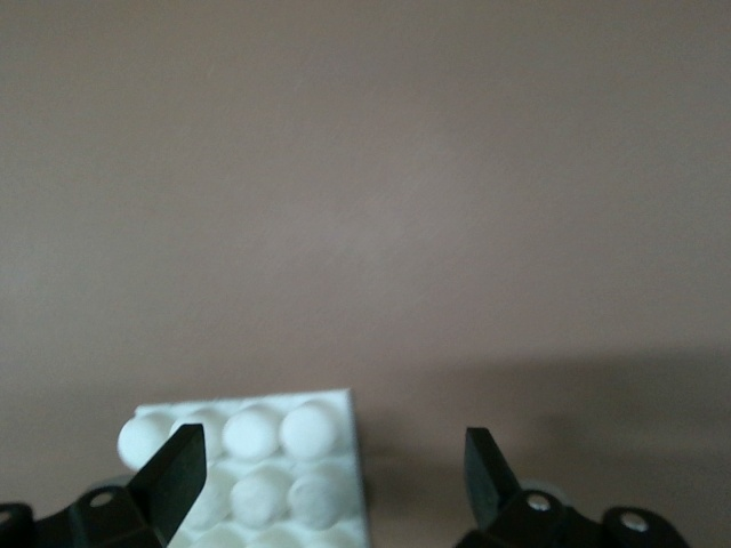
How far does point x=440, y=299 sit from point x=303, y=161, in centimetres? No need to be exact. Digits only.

11

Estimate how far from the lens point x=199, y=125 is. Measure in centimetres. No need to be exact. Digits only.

27

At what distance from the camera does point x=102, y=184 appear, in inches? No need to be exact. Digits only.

11

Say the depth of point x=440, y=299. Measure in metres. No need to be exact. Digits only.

0.22

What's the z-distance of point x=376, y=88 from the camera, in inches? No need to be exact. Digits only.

9

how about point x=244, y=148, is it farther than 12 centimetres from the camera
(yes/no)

Yes.

